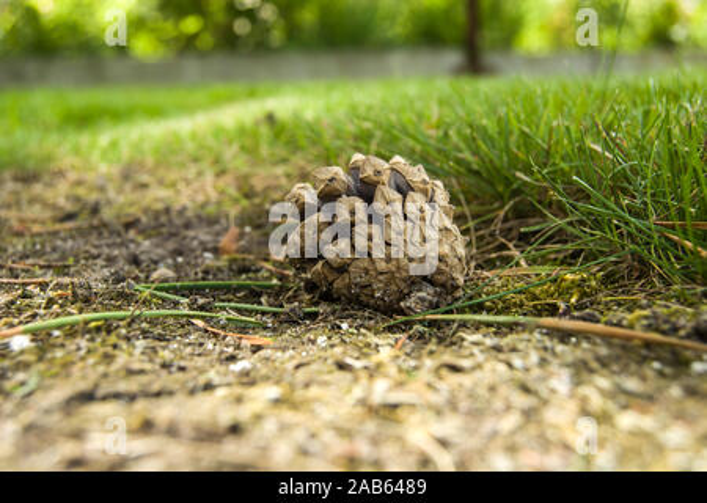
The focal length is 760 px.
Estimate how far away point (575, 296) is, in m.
0.198
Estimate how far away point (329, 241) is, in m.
0.202
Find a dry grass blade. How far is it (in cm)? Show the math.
Position in the image: (233, 334)
Edges: (190, 321), (271, 345)
Apparent size = sqrt((271 - 190)^2 + (345 - 321)^2) = 84 px
True size: about 2.1 cm
Depth = focal length * true size / apparent size = 760 * 2.1 / 84 = 19.0 cm
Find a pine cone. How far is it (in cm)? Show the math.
Position in the image: (380, 257)
Edges: (293, 187), (462, 283)
Apparent size = sqrt((462 - 293)^2 + (283 - 187)^2) = 194 px
True size: about 5.1 cm
Depth = focal length * true size / apparent size = 760 * 5.1 / 194 = 20.0 cm
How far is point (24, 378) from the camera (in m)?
0.166
